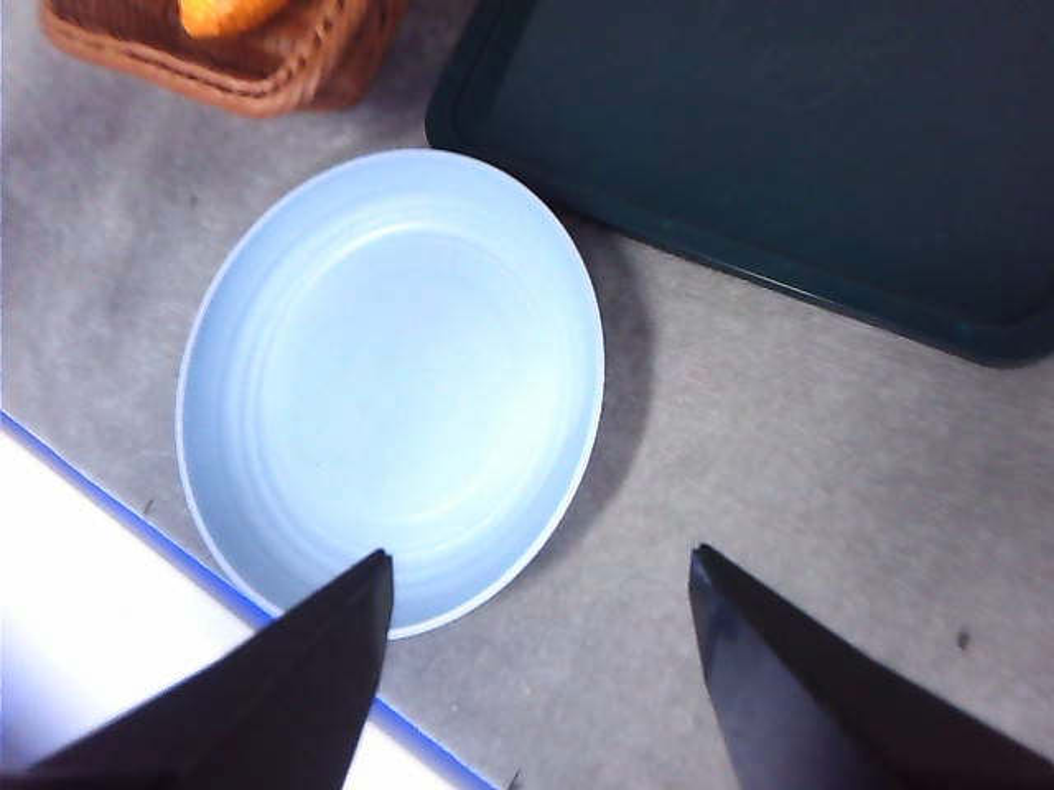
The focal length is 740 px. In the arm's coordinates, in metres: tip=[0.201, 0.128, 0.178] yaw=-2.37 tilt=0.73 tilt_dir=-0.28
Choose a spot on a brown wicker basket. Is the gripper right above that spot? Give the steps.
Brown wicker basket: pixel (317, 56)
Where the gripper would land: (718, 578)
Error right in the picture ≈ -0.135 m
Error up in the picture ≈ 0.198 m
Picture right, in the arm's axes = (cos(yaw), sin(yaw)) = (cos(-2.37), sin(-2.37)) = (-0.717, -0.697)
Picture up, in the arm's axes = (-sin(yaw), cos(yaw)) = (0.697, -0.717)
Move = error right × picture right + error up × picture up = -0.135 × (-0.717, -0.697) + 0.198 × (0.697, -0.717) = (0.235, -0.048) m
Target = tip + move = (0.201, 0.128) + (0.235, -0.048) = (0.436, 0.080) m
Length of the move = √(0.235² + (-0.048)²) = 0.240 m
Lined up (within 0.02 m)? 0.240 ≥ 0.02, so no
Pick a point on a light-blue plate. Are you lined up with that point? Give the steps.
Light-blue plate: pixel (392, 371)
Where the gripper would land: (718, 578)
Error right in the picture ≈ -0.136 m
Error up in the picture ≈ 0.087 m
Picture right, in the arm's axes = (cos(yaw), sin(yaw)) = (cos(-2.37), sin(-2.37)) = (-0.717, -0.697)
Picture up, in the arm's axes = (-sin(yaw), cos(yaw)) = (0.697, -0.717)
Move = error right × picture right + error up × picture up = -0.136 × (-0.717, -0.697) + 0.087 × (0.697, -0.717) = (0.158, 0.032) m
Target = tip + move = (0.201, 0.128) + (0.158, 0.032) = (0.359, 0.160) m
Length of the move = √(0.158² + 0.032²) = 0.161 m
Lined up (within 0.02 m)? 0.161 ≥ 0.02, so no
